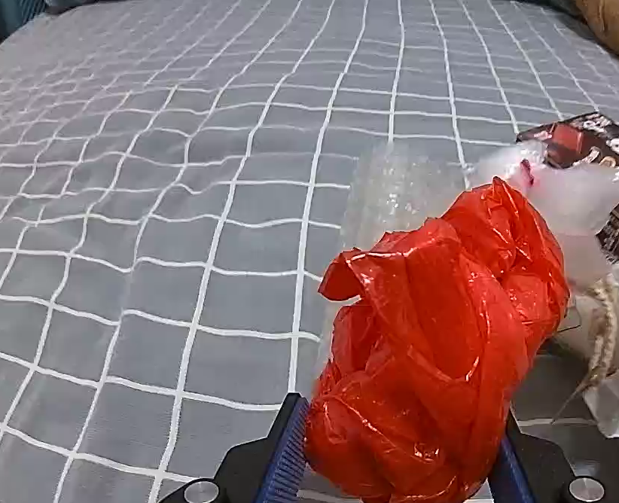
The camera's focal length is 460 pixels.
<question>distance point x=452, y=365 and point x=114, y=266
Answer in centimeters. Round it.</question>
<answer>21 centimeters</answer>
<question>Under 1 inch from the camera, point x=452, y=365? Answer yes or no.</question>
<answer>no</answer>
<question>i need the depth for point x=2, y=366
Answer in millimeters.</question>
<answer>205 millimeters</answer>
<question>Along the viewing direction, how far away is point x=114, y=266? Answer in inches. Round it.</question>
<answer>10 inches</answer>
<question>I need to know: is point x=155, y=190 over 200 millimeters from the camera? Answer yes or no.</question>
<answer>yes</answer>
